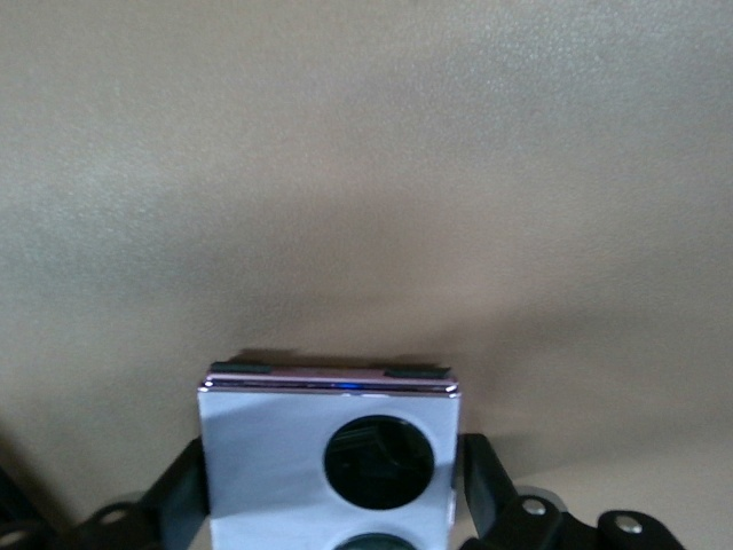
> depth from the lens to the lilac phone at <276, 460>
around 5.0 inches
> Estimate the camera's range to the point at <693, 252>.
around 4.9 inches
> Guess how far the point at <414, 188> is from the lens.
around 4.7 inches
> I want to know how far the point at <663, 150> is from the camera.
around 4.6 inches
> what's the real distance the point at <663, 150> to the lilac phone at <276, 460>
around 5.4 inches
